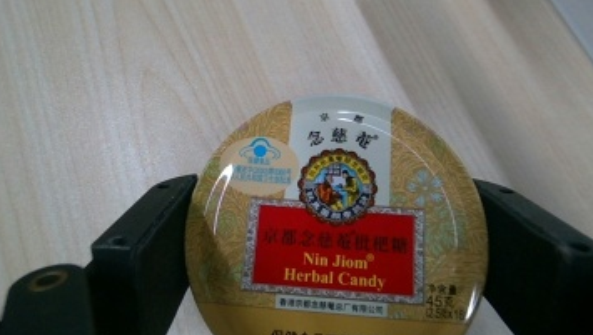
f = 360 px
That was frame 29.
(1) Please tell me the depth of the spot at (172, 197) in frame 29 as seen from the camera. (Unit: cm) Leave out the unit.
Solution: 8.1
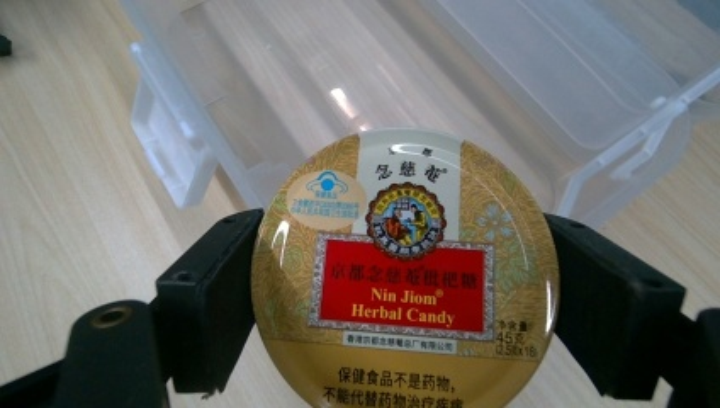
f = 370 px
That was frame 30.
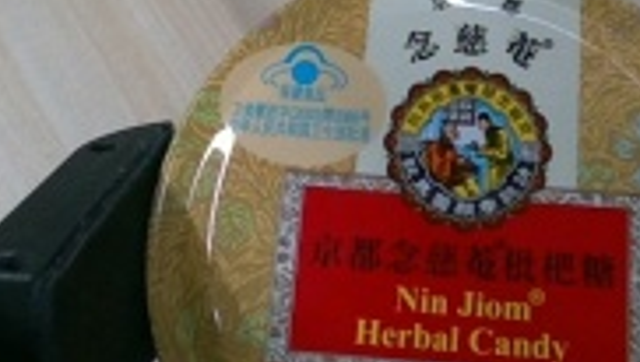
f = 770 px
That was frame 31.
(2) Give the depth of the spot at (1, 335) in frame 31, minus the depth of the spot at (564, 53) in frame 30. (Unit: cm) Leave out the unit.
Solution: -23.7
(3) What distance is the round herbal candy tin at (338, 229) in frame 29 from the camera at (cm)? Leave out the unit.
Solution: 7.6
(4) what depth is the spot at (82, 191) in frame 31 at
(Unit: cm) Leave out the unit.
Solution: 8.1
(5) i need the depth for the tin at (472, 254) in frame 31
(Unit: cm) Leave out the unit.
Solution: 7.6
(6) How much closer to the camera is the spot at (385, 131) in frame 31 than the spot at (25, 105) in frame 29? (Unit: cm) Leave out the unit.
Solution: 4.5
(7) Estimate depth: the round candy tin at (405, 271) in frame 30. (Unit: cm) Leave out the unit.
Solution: 7.6
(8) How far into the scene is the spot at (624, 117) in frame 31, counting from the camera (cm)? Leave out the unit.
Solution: 7.6
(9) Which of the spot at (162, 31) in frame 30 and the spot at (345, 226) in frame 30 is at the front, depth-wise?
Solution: spot at (345, 226) in frame 30
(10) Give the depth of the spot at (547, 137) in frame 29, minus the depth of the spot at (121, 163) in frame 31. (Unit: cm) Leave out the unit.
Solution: 3.3
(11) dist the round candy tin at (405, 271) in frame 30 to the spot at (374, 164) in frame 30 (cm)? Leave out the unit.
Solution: 2.4
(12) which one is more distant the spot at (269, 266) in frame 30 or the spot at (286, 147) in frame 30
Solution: spot at (286, 147) in frame 30
